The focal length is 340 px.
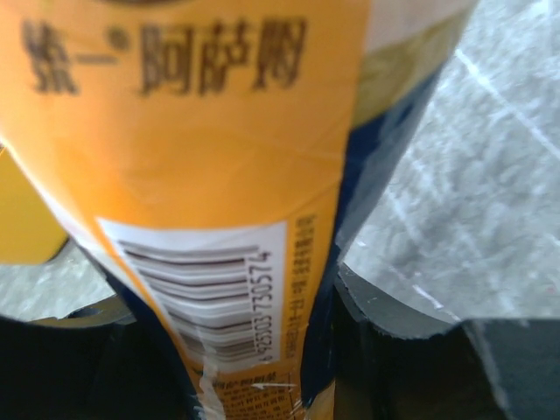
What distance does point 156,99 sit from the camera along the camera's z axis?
4.0 cm

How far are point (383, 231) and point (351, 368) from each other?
0.632 feet

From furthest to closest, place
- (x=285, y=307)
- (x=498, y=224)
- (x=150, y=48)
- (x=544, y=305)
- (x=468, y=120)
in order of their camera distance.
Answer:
(x=468, y=120) > (x=498, y=224) > (x=544, y=305) > (x=285, y=307) > (x=150, y=48)

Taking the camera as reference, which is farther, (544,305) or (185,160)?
(544,305)

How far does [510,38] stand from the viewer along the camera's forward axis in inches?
10.15

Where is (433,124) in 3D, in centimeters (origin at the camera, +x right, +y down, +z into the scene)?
(12.0, -6.8, 26.5)

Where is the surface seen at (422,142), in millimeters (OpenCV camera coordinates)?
(111, -54, 265)

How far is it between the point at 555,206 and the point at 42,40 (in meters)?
0.271

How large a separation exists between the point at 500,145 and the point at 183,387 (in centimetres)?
25.4

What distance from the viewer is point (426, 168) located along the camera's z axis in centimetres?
25.8

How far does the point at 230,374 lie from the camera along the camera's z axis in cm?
7.7

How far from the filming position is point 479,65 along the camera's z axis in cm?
26.2

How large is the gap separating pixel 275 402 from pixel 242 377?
0.052ft

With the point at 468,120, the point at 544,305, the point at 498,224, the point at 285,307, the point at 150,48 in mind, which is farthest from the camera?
the point at 468,120

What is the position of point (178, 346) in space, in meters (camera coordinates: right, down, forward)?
(-0.021, 0.029, 0.073)

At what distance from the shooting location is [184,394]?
0.090 meters

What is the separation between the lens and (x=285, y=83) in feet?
0.135

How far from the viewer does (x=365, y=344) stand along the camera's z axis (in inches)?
2.63

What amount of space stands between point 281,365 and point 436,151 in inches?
9.05

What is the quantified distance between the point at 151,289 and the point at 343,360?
0.166ft

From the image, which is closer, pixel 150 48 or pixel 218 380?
pixel 150 48

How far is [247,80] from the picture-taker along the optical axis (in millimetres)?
40
